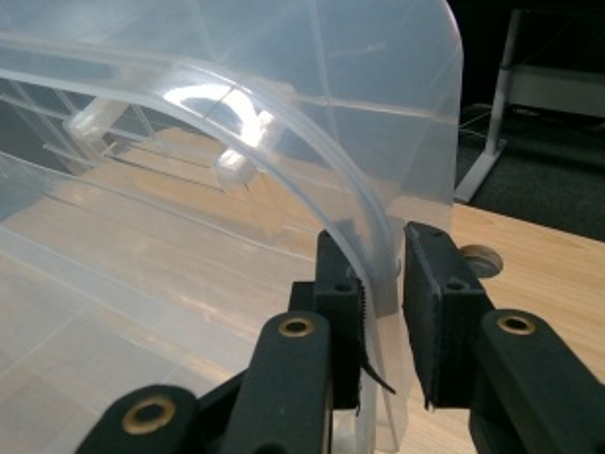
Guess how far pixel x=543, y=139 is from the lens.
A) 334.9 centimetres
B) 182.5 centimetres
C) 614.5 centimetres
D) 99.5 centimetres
B)
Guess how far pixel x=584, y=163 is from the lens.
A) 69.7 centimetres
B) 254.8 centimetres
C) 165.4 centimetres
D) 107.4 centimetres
C)
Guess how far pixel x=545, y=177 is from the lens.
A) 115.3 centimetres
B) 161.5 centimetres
B)
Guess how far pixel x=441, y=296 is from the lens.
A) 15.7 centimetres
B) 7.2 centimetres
B)
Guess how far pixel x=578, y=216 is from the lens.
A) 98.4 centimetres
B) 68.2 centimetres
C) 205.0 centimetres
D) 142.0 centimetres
D)
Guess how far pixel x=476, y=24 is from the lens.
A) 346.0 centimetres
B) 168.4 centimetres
B)
